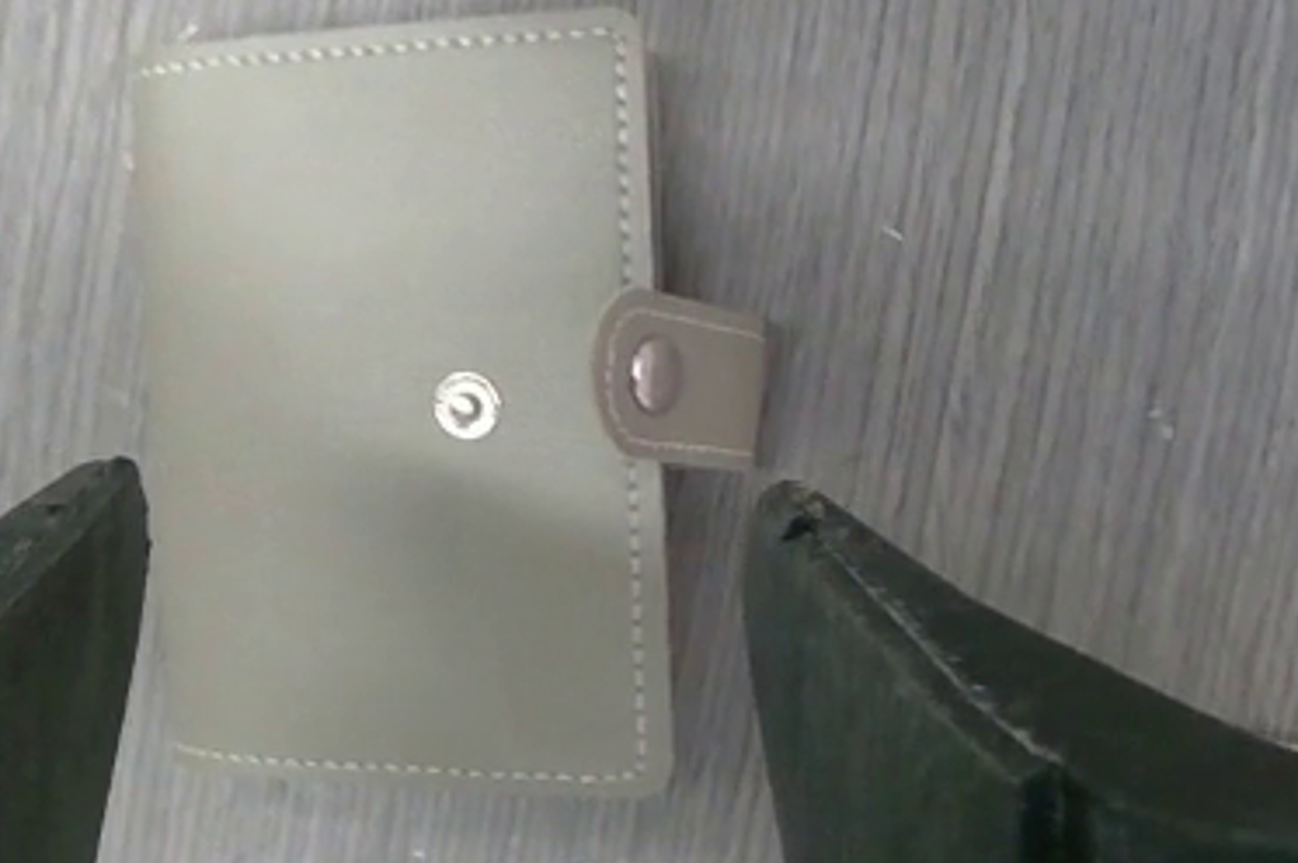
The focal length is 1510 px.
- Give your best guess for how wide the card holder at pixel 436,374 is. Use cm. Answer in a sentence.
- For the card holder at pixel 436,374, the width is 8.5 cm.
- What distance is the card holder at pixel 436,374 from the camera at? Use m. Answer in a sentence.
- The card holder at pixel 436,374 lies at roughly 0.205 m from the camera.
